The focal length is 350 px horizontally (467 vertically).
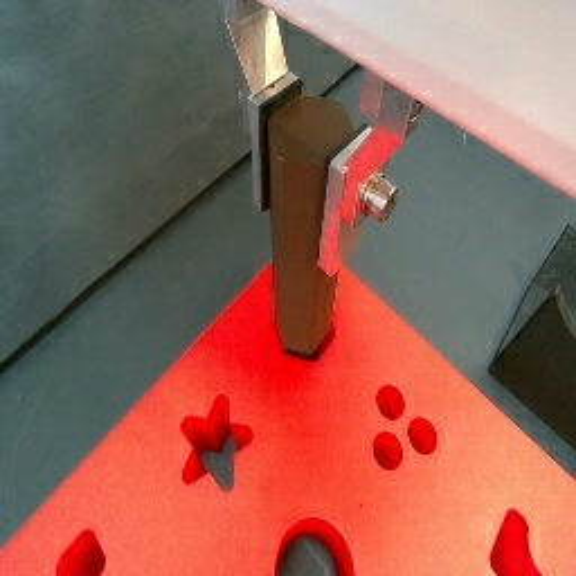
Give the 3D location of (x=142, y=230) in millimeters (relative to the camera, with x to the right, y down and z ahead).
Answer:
(-115, -37, 291)

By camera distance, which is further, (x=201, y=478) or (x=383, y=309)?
(x=383, y=309)

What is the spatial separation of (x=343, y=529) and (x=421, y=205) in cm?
23.4

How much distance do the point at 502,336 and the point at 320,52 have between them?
0.915ft

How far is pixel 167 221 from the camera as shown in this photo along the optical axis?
12.21 inches

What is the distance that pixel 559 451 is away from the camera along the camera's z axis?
0.745 feet

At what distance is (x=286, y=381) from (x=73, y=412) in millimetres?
152

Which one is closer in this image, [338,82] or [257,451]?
[257,451]

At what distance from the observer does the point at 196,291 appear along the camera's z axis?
0.916ft

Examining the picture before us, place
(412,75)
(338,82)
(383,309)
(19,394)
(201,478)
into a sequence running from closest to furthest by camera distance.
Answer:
(412,75) < (201,478) < (383,309) < (19,394) < (338,82)

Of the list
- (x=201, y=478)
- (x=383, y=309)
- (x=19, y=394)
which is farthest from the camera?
(x=19, y=394)

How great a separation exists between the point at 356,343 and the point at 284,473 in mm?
69

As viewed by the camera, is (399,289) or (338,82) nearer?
(399,289)

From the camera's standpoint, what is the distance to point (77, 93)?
0.847 feet

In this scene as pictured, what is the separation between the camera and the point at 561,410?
22.0 centimetres

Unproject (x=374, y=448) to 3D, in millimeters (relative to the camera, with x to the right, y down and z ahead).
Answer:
(49, 63, 186)

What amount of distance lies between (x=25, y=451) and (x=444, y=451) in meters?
0.253

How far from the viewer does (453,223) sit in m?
0.311

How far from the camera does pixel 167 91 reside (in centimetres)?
29.4

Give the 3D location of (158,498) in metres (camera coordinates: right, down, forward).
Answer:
(-0.059, 0.075, 0.168)

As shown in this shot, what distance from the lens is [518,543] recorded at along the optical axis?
166 mm

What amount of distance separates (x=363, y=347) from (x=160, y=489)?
0.121m

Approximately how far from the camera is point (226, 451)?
21.3cm
